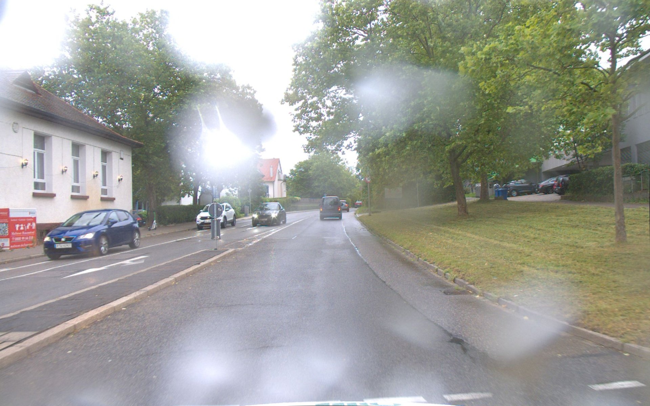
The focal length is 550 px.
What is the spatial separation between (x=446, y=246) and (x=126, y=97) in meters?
26.1

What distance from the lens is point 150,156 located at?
35392 mm

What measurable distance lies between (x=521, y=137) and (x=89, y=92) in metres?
24.6

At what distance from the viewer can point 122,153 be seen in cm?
3110

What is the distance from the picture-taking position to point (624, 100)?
36.8ft

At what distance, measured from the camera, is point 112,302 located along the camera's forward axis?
25.2 ft

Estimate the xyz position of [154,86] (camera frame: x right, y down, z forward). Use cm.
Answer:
(-1070, -654, 3322)

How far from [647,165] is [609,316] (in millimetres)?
25622

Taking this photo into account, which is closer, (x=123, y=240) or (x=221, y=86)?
(x=123, y=240)

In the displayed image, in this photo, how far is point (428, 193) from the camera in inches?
2242

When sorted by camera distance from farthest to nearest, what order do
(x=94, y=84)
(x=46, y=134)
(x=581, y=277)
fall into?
(x=94, y=84)
(x=46, y=134)
(x=581, y=277)

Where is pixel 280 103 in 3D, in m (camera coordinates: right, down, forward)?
(-2.69, -4.95, 29.50)

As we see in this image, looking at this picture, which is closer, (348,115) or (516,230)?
(516,230)

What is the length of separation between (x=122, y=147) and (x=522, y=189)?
40.4 m

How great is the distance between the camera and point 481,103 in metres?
19.8

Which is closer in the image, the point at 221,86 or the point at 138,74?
the point at 138,74

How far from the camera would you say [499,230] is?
18.3 m

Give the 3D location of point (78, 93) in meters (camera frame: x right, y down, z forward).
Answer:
(-15.16, -6.12, 32.94)

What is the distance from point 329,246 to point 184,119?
65.2ft

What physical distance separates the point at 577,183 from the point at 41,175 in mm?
32490

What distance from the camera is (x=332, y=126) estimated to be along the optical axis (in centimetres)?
2505

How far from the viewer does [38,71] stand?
3271 centimetres

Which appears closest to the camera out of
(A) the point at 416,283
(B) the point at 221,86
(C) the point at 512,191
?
(A) the point at 416,283
